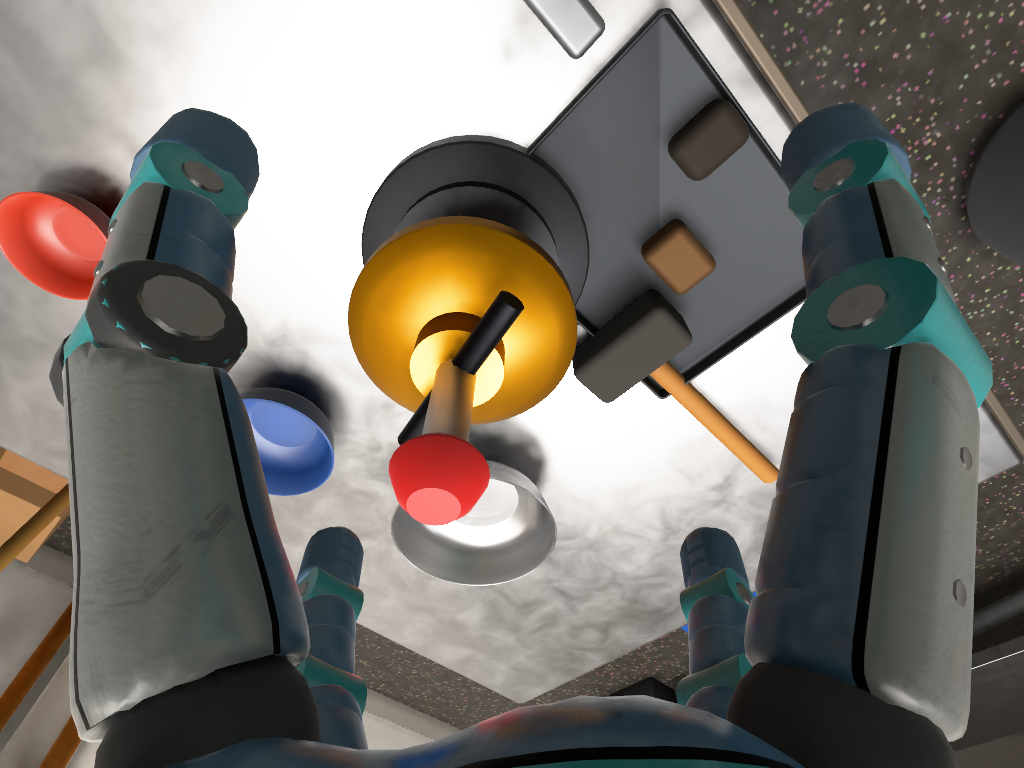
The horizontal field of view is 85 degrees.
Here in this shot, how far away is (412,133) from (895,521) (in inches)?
17.59

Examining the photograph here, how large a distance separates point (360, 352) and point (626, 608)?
23.29 inches

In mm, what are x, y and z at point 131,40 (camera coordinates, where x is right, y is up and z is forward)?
(-270, 244, 396)

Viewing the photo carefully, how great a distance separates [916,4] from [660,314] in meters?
1.069

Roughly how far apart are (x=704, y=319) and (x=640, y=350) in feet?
0.271

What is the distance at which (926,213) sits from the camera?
78 millimetres

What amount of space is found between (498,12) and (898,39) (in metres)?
1.089

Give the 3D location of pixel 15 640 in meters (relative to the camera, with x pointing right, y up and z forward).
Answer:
(-1.578, -0.815, 1.771)

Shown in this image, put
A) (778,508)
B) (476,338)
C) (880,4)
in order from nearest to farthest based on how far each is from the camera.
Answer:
1. (778,508)
2. (476,338)
3. (880,4)

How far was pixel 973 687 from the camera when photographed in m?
1.817

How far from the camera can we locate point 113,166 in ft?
1.462

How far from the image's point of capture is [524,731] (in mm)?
33

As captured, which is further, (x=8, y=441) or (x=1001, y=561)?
(x=1001, y=561)

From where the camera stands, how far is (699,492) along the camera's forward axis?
0.647m

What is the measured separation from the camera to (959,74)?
43.17 inches

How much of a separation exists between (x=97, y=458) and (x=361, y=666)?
2724 millimetres

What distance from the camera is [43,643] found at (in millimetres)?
1714

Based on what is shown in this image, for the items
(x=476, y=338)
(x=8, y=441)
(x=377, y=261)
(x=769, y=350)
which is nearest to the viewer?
(x=476, y=338)

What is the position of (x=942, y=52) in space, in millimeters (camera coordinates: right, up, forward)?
(831, 640, 1076)

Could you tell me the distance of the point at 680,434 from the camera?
59.7cm

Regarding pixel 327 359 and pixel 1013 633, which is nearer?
pixel 327 359

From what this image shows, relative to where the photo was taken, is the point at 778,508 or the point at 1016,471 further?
the point at 1016,471

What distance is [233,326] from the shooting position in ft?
0.211
